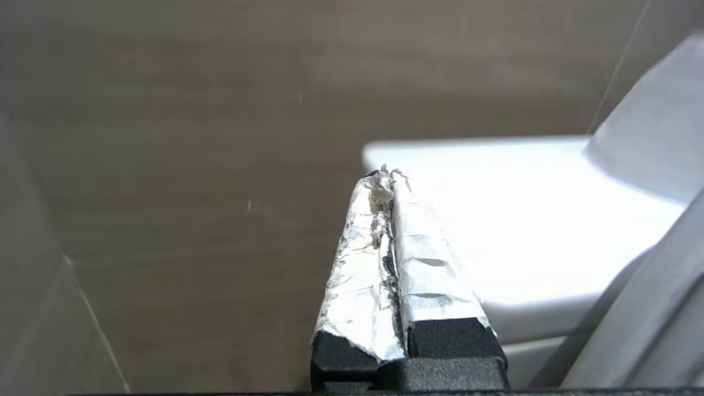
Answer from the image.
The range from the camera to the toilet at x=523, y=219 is 19 centimetres.
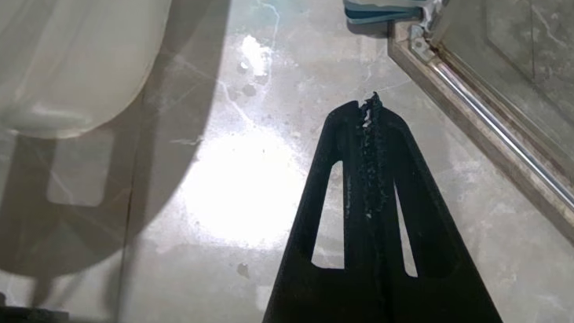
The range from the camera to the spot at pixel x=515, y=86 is 55 centimetres.
